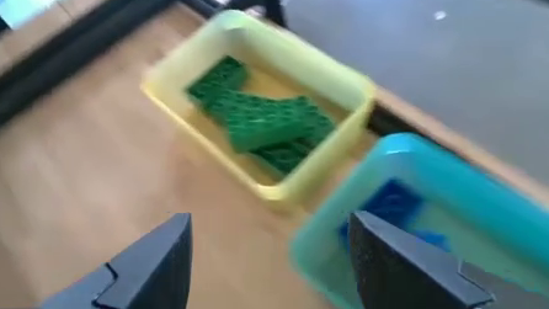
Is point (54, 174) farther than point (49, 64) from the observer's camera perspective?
No

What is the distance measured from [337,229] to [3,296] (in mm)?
317

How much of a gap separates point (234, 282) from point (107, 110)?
26.5 cm

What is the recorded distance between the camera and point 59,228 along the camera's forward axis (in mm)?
381

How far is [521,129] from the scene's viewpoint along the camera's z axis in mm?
1328

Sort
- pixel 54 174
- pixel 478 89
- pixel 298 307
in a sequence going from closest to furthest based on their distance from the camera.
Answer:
pixel 298 307 < pixel 54 174 < pixel 478 89

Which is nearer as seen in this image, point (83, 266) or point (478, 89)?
point (83, 266)

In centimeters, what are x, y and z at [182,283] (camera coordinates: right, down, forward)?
(-2.1, 3.0, 9.0)

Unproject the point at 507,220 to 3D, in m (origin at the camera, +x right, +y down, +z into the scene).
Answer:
(0.158, 0.045, 0.285)

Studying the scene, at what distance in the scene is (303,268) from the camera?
0.265 meters

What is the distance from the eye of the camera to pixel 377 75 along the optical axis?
1.539 metres

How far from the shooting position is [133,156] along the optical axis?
1.366 ft

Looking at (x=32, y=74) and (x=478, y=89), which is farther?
(x=478, y=89)

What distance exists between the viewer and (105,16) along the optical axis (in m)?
0.534

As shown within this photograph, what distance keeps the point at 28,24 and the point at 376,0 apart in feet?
4.946

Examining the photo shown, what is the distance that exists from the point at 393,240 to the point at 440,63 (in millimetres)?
1587

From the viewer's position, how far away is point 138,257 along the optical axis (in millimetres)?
74

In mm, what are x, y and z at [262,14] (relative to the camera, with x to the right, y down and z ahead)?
(-15, -170, 486)

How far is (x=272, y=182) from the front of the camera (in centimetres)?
37.5

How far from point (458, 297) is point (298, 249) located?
0.210 meters

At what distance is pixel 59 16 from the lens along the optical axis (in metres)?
0.564

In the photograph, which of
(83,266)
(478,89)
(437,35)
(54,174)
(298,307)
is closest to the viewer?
(298,307)

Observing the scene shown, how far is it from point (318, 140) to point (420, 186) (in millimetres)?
93
